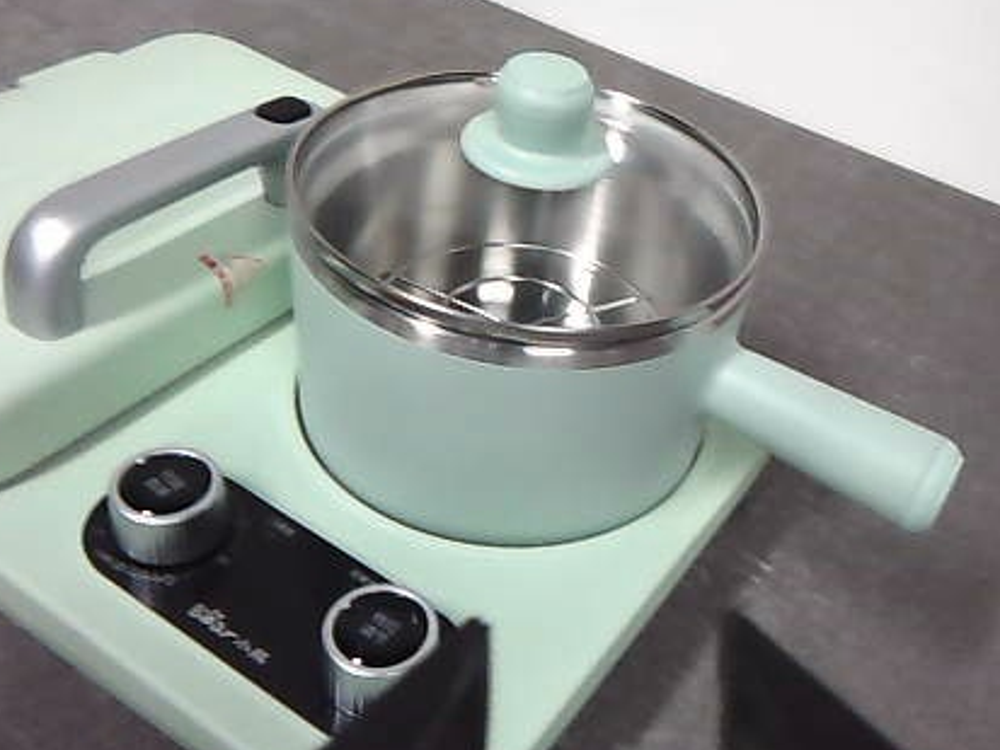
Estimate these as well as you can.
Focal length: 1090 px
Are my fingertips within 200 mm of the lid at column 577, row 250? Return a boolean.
False
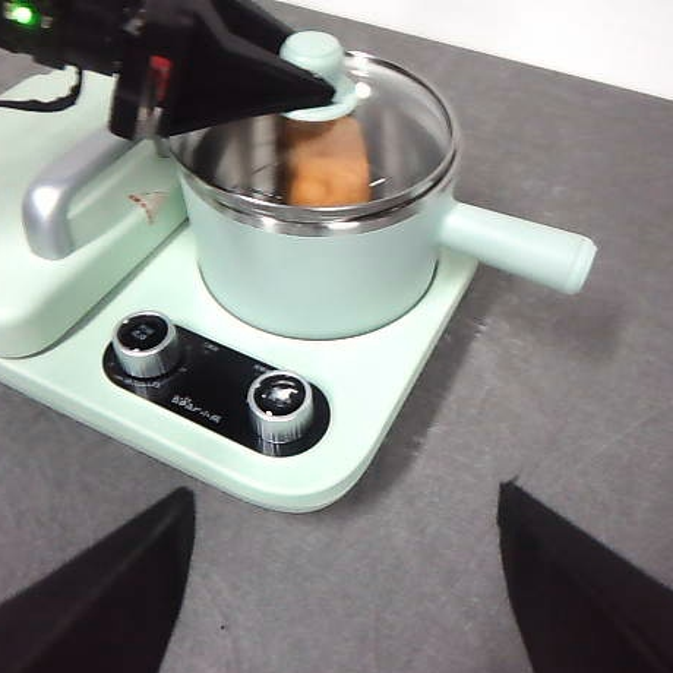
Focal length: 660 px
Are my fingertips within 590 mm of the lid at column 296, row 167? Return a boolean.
True
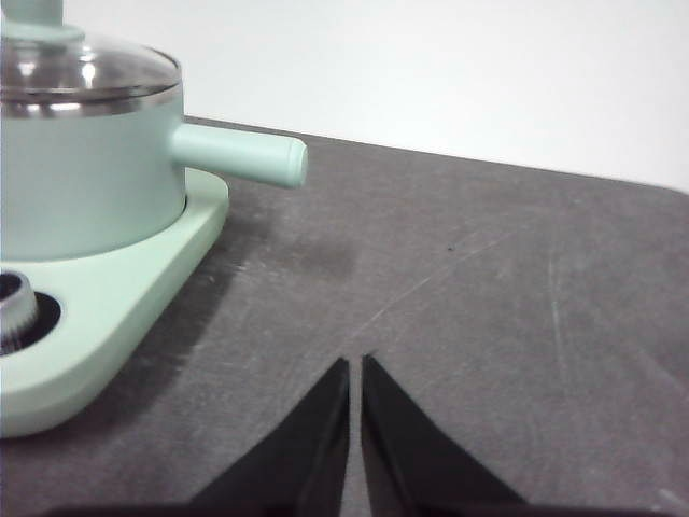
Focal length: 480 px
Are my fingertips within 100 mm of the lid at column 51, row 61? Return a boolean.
False
